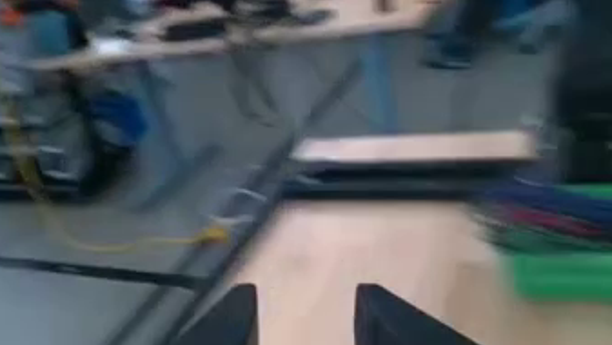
Input: What is the depth value of the surface at (144, 86)?
Output: 9.1 feet
Input: distance camera the surface at (520, 149)
Output: 2.6 feet
Input: Check whether the distance from the camera to the green bin seen at (598, 236) is below 0.9 feet. True or false?
Output: False
Input: Please tell me the depth of the surface at (306, 98) as seen from the camera.
Output: 11.3 feet
Input: Camera distance of the surface at (118, 264)?
Output: 7.9 feet
